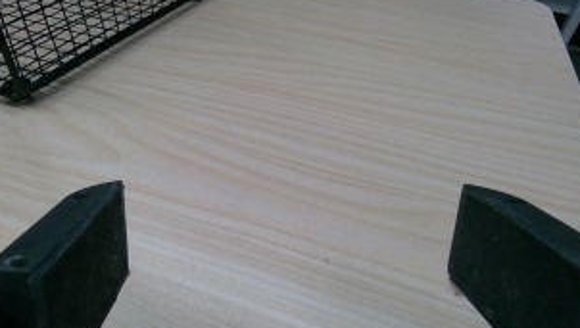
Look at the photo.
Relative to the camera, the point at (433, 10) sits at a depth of 37.1 centimeters.
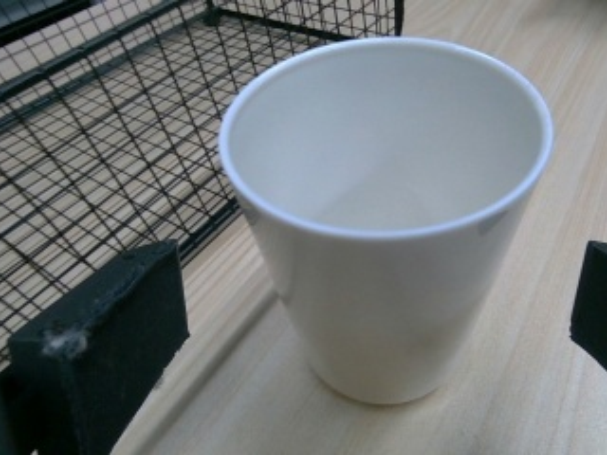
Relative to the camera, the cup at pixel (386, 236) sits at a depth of 6.8 centimeters.
